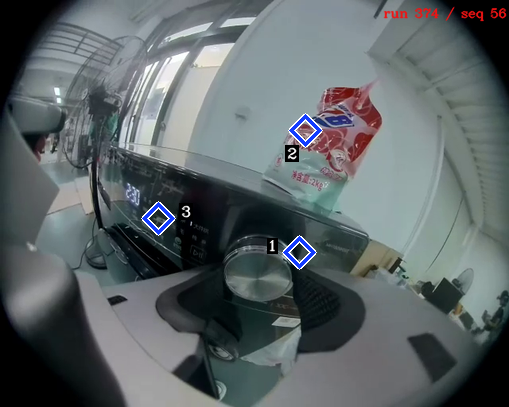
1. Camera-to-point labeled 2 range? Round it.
Around 16 cm.
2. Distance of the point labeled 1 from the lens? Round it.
It's about 10 cm away.
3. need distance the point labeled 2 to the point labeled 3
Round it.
That's roughly 23 cm.
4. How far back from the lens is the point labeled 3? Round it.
It's 11 cm away.
